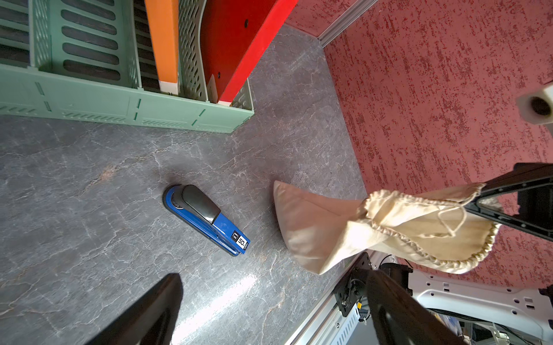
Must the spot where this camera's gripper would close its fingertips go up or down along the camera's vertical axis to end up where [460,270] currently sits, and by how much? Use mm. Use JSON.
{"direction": "down", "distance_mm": 42}

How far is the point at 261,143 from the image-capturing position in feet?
1.46

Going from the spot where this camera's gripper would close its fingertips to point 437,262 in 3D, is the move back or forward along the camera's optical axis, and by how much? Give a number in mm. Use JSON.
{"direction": "forward", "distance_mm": 105}

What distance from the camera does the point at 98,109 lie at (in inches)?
9.31

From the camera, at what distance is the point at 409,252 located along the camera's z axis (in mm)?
205

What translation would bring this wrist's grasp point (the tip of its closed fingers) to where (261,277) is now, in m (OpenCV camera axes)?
(-0.024, 0.141, 0.279)

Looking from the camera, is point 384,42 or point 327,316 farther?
point 384,42

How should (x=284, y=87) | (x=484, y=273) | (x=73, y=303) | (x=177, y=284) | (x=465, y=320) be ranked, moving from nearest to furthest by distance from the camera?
(x=177, y=284) → (x=73, y=303) → (x=465, y=320) → (x=284, y=87) → (x=484, y=273)

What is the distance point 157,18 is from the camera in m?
0.16

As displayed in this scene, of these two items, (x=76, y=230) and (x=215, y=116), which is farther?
(x=215, y=116)

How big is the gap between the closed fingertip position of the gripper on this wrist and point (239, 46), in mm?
215

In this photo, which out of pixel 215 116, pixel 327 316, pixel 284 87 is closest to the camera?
pixel 215 116

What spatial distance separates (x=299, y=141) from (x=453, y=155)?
1.591 feet

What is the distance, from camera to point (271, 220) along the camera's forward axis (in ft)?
1.37

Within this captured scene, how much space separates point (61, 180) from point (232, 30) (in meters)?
0.26

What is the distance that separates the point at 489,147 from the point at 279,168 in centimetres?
59.4

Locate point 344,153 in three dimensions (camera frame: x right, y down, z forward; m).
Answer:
(0.247, -0.057, 0.689)

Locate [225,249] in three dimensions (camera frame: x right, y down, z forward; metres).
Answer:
(-0.083, 0.124, 0.329)

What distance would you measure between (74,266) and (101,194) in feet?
0.26

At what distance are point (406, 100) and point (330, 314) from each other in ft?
2.15

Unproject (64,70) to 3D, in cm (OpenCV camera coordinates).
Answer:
(-27.0, -12.2, 25.0)

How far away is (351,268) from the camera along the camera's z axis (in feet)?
1.85

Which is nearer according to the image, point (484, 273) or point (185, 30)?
point (185, 30)

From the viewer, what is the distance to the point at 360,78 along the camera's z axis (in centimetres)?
73.7

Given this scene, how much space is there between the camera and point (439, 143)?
614 mm

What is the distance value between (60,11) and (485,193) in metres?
0.55

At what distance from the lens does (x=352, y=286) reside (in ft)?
1.69
